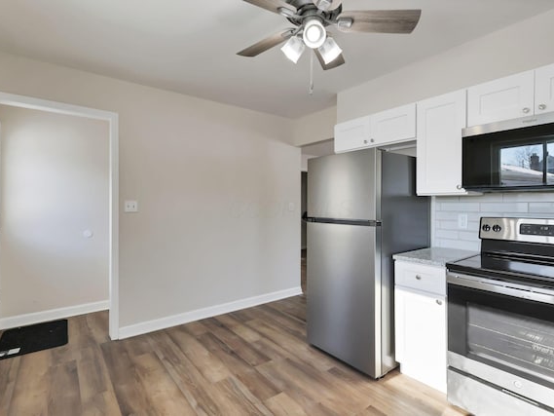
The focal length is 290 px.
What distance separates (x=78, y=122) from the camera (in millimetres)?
3509

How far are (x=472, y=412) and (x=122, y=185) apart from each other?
323cm

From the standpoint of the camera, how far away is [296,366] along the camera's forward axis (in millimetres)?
2325

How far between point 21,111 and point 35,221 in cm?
117

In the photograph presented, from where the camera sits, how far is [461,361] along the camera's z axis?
1.72m

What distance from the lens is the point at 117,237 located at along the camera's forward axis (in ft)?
9.46

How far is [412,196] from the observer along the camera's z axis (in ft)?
7.59

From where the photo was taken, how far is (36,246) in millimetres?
3370

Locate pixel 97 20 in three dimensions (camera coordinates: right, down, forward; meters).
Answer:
(-1.16, -1.22, 1.97)

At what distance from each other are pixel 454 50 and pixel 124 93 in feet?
9.65

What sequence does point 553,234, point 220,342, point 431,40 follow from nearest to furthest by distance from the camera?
point 553,234, point 431,40, point 220,342

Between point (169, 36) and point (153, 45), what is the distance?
209mm

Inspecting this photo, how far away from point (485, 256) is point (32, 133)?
439 cm

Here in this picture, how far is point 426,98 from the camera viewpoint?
2309 mm

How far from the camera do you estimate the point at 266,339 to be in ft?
9.23

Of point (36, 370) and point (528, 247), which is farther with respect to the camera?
point (36, 370)

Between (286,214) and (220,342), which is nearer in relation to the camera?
(220,342)

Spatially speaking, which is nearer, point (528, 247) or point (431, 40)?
point (528, 247)

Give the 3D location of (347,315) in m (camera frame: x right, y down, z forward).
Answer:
(0.55, 0.84, 2.28)

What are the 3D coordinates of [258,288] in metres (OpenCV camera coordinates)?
(-0.23, 1.05, 3.83)

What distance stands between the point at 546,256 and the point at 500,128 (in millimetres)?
811

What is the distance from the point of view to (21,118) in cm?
322

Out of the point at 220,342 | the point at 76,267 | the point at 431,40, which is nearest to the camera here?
the point at 431,40
